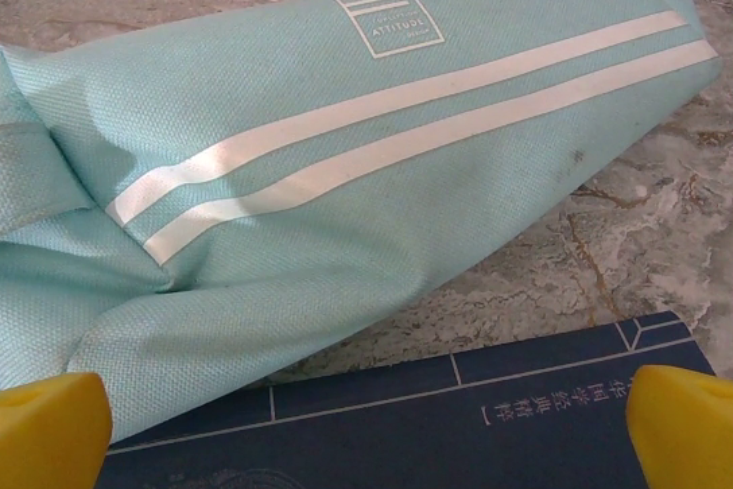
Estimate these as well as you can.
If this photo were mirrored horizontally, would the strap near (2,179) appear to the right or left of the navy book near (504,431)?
Right

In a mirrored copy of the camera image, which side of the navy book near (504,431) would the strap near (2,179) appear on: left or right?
Right

